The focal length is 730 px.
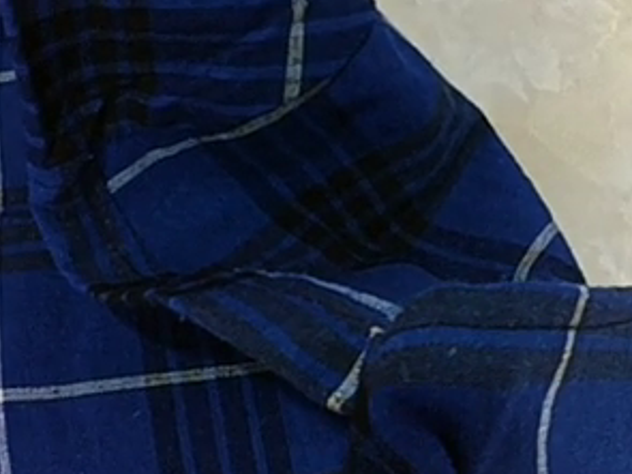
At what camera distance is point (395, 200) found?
0.218 meters

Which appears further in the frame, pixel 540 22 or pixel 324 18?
pixel 540 22

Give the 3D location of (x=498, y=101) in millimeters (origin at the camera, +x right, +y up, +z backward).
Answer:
(64, 47, -247)

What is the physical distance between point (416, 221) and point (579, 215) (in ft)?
0.202

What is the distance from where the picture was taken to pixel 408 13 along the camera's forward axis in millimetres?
254

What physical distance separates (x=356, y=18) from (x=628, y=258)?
13.0 cm

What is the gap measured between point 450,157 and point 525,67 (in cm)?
5.9

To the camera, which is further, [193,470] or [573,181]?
[573,181]

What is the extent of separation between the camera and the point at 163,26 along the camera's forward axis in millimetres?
163

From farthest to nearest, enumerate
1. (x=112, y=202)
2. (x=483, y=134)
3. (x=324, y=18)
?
(x=483, y=134) > (x=112, y=202) > (x=324, y=18)

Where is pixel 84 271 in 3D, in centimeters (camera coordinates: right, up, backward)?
(-6.3, -1.0, -19.3)

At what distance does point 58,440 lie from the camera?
0.646 feet

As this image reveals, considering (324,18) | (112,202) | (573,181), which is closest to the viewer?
(324,18)

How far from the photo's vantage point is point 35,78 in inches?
6.30

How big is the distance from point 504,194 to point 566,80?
61 millimetres

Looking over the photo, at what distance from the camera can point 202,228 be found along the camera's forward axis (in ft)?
0.671

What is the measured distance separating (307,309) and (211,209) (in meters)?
0.038

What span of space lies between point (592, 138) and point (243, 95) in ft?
0.435

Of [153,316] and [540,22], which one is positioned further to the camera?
[540,22]

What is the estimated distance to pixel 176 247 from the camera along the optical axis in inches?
7.99

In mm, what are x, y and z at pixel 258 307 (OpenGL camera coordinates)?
(-16, -19, -198)

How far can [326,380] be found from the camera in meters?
0.192

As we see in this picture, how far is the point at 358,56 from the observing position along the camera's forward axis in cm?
18.7
